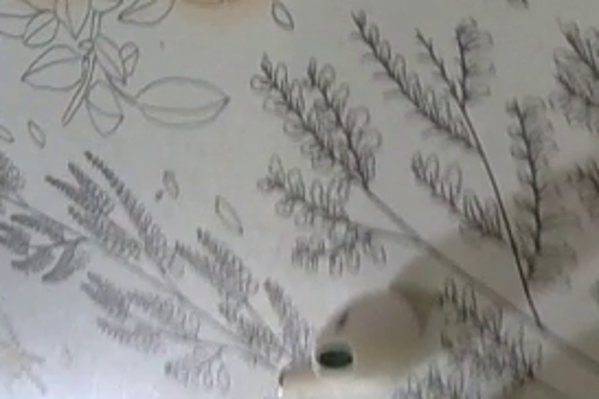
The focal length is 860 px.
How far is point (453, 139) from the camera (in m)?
0.121
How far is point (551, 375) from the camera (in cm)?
12.3
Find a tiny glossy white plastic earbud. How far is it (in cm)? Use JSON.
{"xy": [371, 340], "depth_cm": 12.1}
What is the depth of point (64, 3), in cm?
15.1
